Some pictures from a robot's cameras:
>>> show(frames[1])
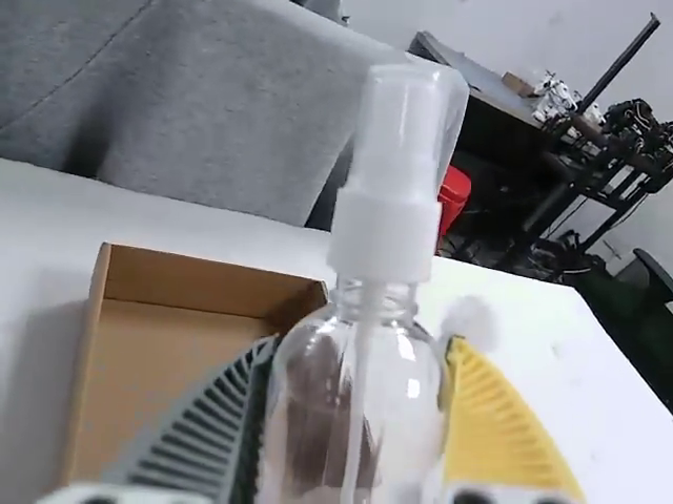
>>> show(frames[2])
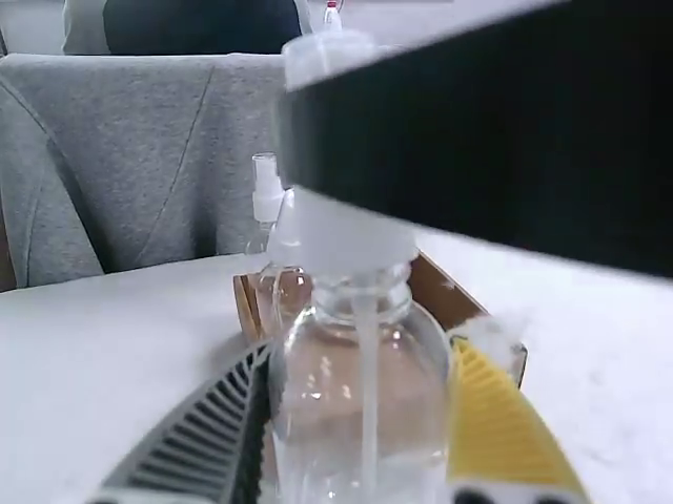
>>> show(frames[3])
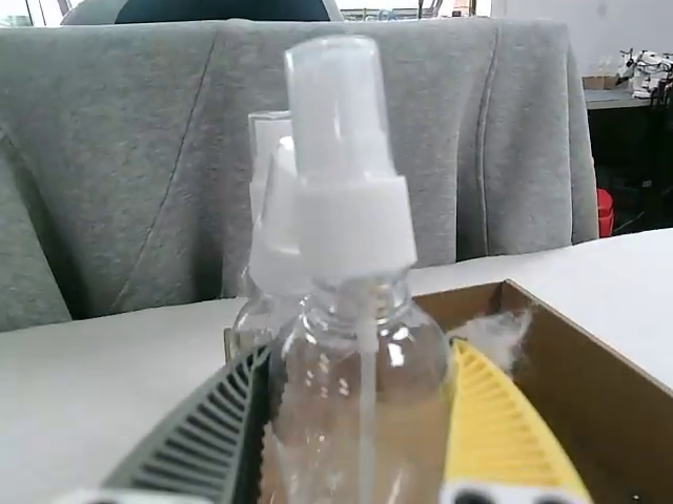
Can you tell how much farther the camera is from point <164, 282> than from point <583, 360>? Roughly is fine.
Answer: 146mm
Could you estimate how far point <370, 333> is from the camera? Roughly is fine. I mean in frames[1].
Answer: 89mm
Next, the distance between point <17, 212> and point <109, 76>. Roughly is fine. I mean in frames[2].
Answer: 150mm
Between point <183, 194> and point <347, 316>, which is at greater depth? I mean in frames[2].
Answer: point <183, 194>
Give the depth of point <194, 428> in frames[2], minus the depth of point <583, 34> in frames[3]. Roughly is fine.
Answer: -2139mm
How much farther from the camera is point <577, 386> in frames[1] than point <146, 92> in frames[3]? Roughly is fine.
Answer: 141mm
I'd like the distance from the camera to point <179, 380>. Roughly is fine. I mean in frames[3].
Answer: 296mm
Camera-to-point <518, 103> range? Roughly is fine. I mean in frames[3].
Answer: 391mm
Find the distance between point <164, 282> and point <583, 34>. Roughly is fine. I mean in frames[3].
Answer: 2507mm
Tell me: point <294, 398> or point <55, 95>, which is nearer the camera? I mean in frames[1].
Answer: point <294, 398>
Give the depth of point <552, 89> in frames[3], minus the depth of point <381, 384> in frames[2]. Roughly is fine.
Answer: 271mm
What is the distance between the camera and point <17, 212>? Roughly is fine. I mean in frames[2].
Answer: 431mm
